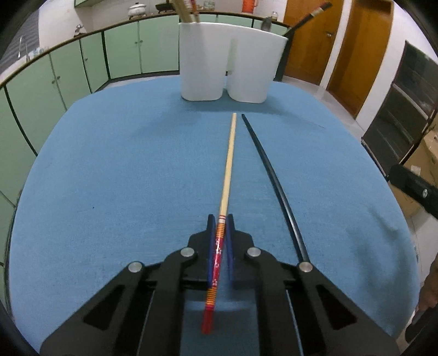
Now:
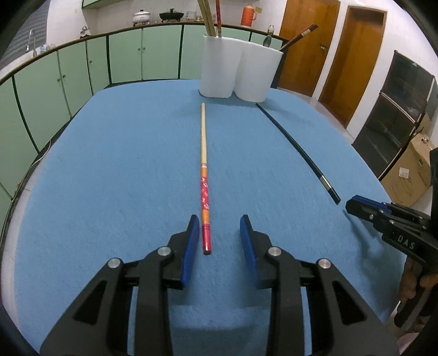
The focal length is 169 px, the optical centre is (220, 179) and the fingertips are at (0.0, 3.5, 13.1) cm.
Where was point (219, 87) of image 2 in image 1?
[205, 87]
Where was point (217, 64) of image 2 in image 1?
[199, 58]
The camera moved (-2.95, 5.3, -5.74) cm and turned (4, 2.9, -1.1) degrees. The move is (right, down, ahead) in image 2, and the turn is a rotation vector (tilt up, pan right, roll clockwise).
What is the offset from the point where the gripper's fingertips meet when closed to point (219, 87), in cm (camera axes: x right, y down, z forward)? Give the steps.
In image 1: (205, 87)
Lens distortion: too large to triangulate
Estimated depth ≈ 28.5 cm
Right of the camera ≈ 0.0 cm
Down from the camera ≈ -17.3 cm
From the fingertips = (right, down, depth) - fingertips = (0.0, -17.3, 28.5) - (0.0, 3.5, 13.1) = (0.0, -20.8, 15.4) cm
Would closing now pinch that exact spot? no
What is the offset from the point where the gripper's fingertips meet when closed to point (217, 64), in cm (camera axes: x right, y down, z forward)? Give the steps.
In image 1: (199, 58)
Lens distortion: too large to triangulate
Estimated depth ≈ 24.6 cm
Right of the camera ≈ -0.4 cm
Down from the camera ≈ -20.1 cm
From the fingertips = (right, down, depth) - fingertips = (-0.4, -20.1, 24.6) - (0.0, 3.5, 13.1) = (-0.4, -23.6, 11.5) cm
Would closing now pinch that exact spot? no
